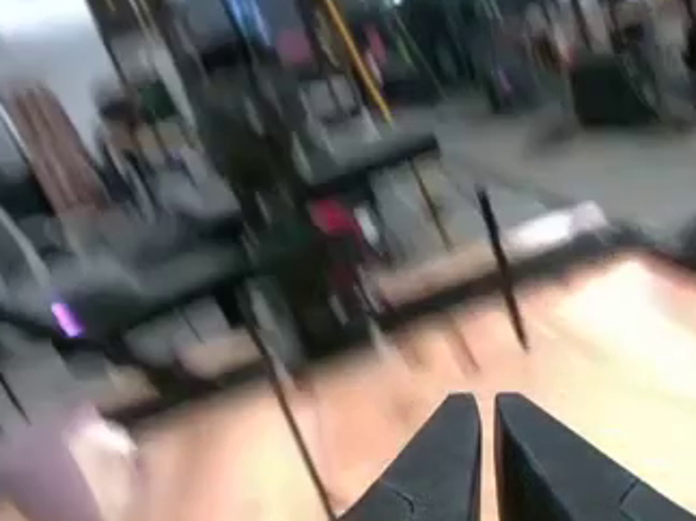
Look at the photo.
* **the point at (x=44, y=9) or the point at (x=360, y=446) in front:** the point at (x=360, y=446)
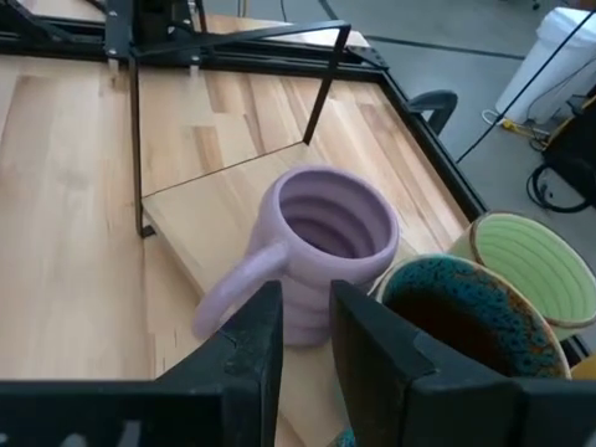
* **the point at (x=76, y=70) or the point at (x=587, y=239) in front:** the point at (x=76, y=70)
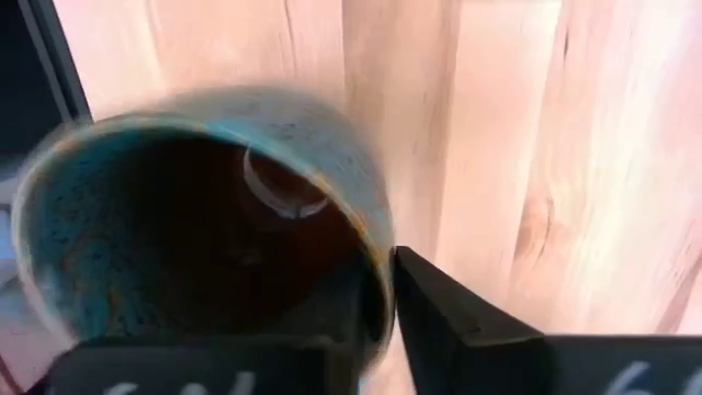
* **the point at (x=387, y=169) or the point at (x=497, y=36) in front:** the point at (x=497, y=36)
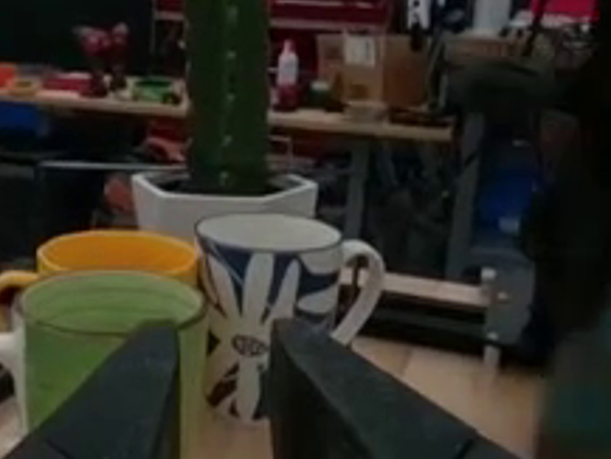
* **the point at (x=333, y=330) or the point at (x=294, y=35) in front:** the point at (x=333, y=330)
